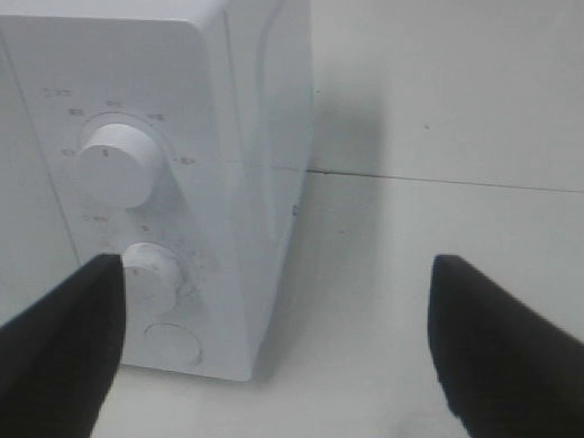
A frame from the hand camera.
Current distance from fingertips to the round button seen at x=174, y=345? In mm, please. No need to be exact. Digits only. 245
